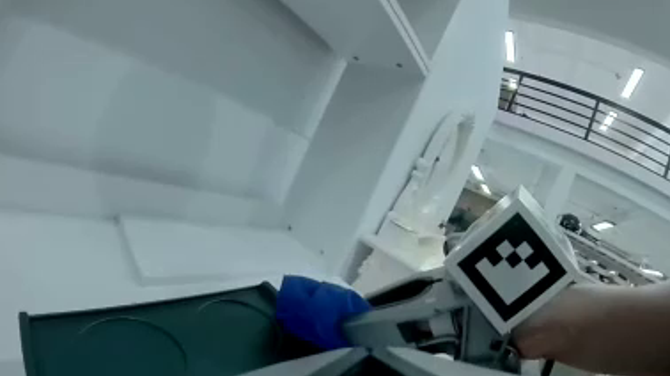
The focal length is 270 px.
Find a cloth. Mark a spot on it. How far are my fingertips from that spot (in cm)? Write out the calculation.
Where the fingertips would meet: at (383, 337), depth ≈ 11.0 cm
Cloth: at (314, 309), depth ≈ 23.0 cm
Ahead = object depth - fingertip depth = 23.0 - 11.0 = 12.0 cm
Right of the fingertips ≈ -5.3 cm
Down from the fingertips ≈ 3.1 cm
Straight-line distance = √(ahead² + right² + down²) = √(12.0² + (-5.3)² + 3.1²) = 13.5 cm
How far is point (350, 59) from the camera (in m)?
0.629
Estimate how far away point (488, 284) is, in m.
0.159
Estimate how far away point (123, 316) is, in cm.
16.1
